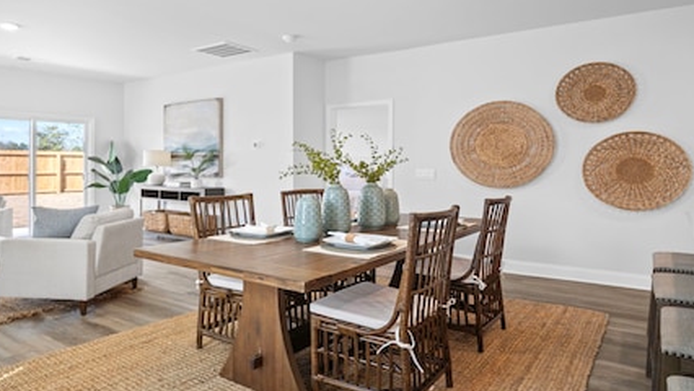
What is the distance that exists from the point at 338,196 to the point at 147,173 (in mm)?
5204

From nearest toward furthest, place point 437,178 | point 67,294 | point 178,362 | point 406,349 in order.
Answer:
1. point 406,349
2. point 178,362
3. point 67,294
4. point 437,178

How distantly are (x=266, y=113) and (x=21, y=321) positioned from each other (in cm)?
348

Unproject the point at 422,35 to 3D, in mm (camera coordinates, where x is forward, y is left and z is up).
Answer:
(4751, -779, 1652)

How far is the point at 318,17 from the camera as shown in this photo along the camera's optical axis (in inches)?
164

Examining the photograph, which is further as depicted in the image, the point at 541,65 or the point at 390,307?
the point at 541,65

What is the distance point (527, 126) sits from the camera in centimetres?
464

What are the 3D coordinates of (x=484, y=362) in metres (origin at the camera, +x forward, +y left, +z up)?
(2.70, -0.77, -0.93)

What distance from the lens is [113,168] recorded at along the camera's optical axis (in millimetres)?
7443

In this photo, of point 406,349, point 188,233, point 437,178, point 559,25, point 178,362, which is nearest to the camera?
point 406,349

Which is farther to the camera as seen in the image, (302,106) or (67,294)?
(302,106)

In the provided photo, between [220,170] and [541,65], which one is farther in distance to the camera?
[220,170]

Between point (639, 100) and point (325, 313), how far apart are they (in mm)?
3587

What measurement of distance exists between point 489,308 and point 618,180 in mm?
2039

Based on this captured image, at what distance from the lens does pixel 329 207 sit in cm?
278

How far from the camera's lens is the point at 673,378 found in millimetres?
1332

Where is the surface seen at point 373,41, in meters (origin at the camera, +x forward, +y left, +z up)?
(5.02, -0.29, 1.67)

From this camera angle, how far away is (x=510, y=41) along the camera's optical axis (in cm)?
468

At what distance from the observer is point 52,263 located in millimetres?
3427

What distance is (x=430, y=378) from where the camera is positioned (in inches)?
86.7

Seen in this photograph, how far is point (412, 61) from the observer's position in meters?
5.33

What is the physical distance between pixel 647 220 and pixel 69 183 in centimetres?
775

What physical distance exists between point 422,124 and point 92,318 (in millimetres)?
3694
